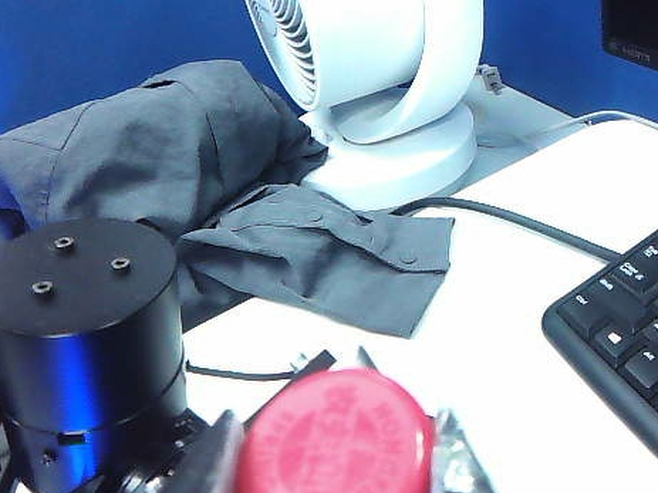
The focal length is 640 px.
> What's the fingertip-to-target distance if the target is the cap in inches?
0.2 in
